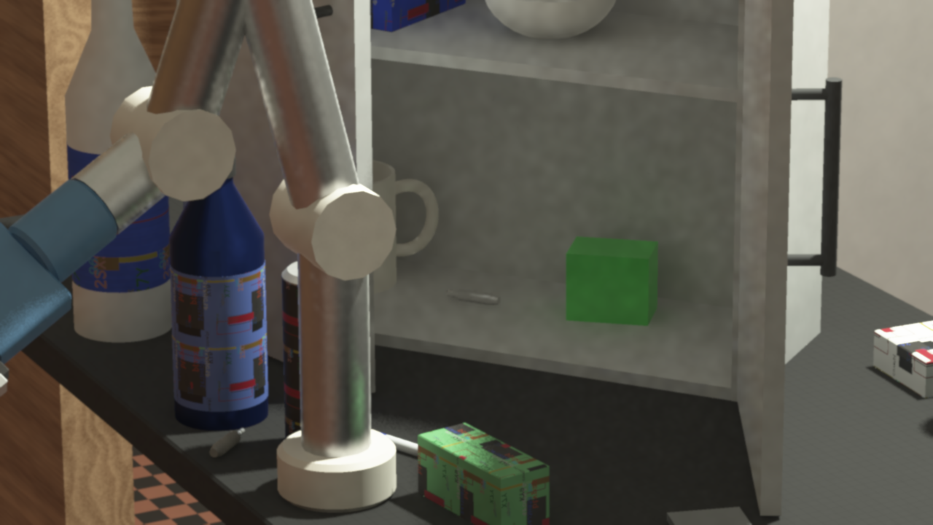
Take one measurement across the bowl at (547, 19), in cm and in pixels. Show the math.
Physical span: about 7.7 cm
Edge pixels: (498, 19), (602, 19)
Apparent span = 602 - 498 = 104 px
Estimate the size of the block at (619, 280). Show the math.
Physical span: about 7.0 cm
Edge pixels: (565, 278), (656, 283)
Apparent span = sqrt((656 - 565)^2 + (283 - 278)^2) = 91 px
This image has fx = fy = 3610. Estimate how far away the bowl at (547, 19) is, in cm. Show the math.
Distance = focal length * physical span / apparent span = 3610 * 7.7 / 104 = 267.3 cm
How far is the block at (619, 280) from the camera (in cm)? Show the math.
Distance = focal length * physical span / apparent span = 3610 * 7.0 / 91 = 277.7 cm
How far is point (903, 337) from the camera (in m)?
2.68
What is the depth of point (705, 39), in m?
2.69
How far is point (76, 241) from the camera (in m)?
2.33
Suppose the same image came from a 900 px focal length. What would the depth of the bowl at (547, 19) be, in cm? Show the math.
Distance = focal length * physical span / apparent span = 900 * 7.7 / 104 = 66.6 cm
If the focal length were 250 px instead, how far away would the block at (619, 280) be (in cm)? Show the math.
Distance = focal length * physical span / apparent span = 250 * 7.0 / 91 = 19.2 cm
